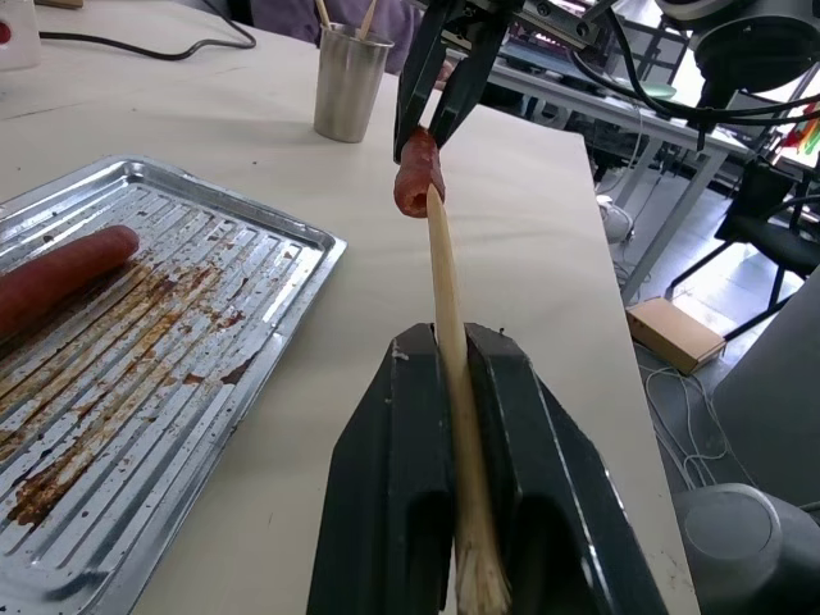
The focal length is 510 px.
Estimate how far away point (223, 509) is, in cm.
15.2
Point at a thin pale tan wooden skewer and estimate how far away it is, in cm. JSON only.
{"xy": [482, 592], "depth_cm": 6.0}
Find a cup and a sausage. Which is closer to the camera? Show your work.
Cup: pixel (351, 63), depth: about 41.3 cm
Sausage: pixel (41, 282), depth: about 18.3 cm
Compare the depths: 18.3 < 41.3
Closer: sausage
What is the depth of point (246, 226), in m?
0.281
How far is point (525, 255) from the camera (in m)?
0.363
